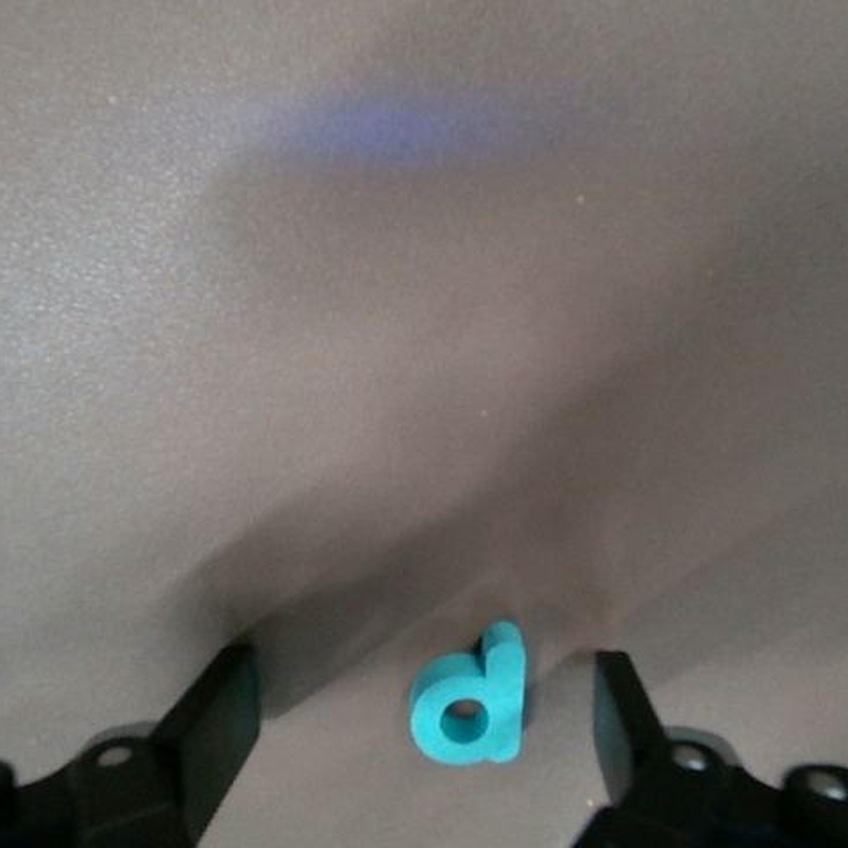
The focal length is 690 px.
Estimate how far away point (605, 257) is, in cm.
12.7
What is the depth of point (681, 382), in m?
0.136
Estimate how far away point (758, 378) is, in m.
0.137
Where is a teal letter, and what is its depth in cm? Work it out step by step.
Position in the image: (486, 681)
Edges: (412, 693), (523, 693)
Apparent size = 523 − 412 = 111 px
Actual size ≈ 2.4 cm
Depth = focal length × actual size / apparent size = 690 × 2.4 / 111 = 14.9 cm
